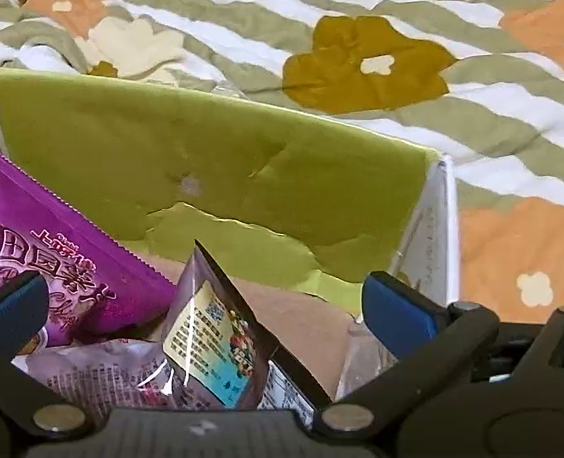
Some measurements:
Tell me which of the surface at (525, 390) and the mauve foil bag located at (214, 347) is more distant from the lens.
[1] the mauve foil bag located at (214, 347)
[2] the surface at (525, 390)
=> 1
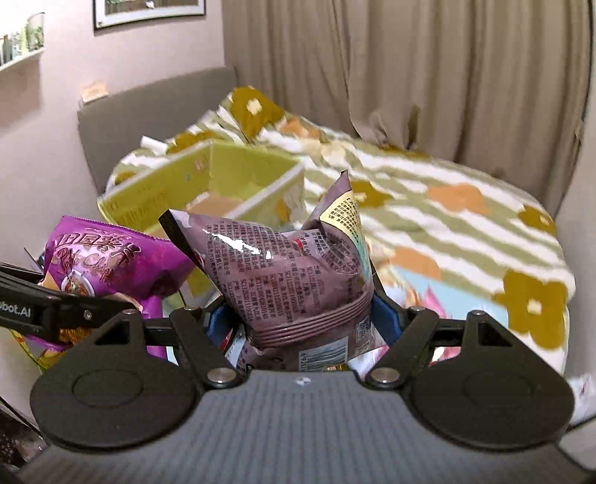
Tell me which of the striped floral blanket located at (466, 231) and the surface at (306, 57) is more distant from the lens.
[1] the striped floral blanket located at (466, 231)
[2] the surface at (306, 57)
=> 2
